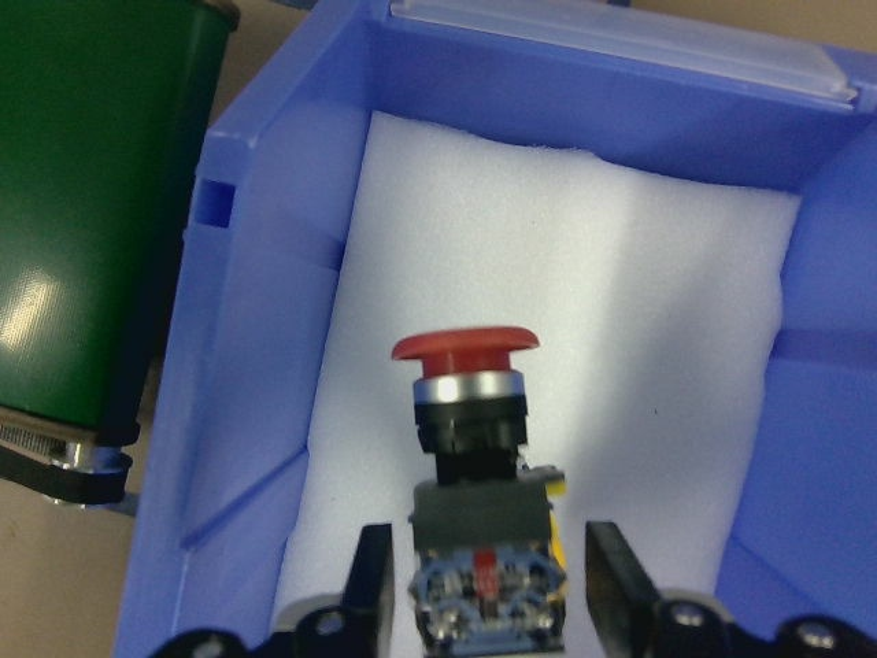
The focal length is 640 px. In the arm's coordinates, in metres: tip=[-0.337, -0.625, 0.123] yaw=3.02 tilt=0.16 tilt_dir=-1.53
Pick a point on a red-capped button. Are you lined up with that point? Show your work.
Red-capped button: pixel (480, 348)
Spot straight below the gripper: (488, 558)
Error right in the image ≈ 0.000 m
Error up in the image ≈ 0.052 m
Image right, in the arm's axes = (cos(yaw), sin(yaw)) = (cos(3.02), sin(3.02)) = (-0.993, 0.121)
Image up, in the arm's axes = (-sin(yaw), cos(yaw)) = (-0.121, -0.993)
Move = error right · image right + error up · image up = 0.000 · (-0.993, 0.121) + 0.052 · (-0.121, -0.993) = (-0.006, -0.052) m
Target = tip + move = (-0.337, -0.625) + (-0.006, -0.052) = (-0.343, -0.677) m
Length of the move = √((-0.006)² + (-0.052)²) = 0.052 m
Lined up (within 0.02 m)? 0.052 ≥ 0.02, so no
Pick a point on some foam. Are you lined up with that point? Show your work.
Foam: pixel (640, 274)
Spot straight below the gripper: (488, 558)
Error right in the image ≈ 0.063 m
Error up in the image ≈ 0.079 m
Image right, in the arm's axes = (cos(yaw), sin(yaw)) = (cos(3.02), sin(3.02)) = (-0.993, 0.121)
Image up, in the arm's axes = (-sin(yaw), cos(yaw)) = (-0.121, -0.993)
Move = error right · image right + error up · image up = 0.063 · (-0.993, 0.121) + 0.079 · (-0.121, -0.993) = (-0.072, -0.071) m
Target = tip + move = (-0.337, -0.625) + (-0.072, -0.071) = (-0.409, -0.696) m
Length of the move = √((-0.072)² + (-0.071)²) = 0.101 m
Lined up (within 0.02 m)? 0.101 ≥ 0.02, so no
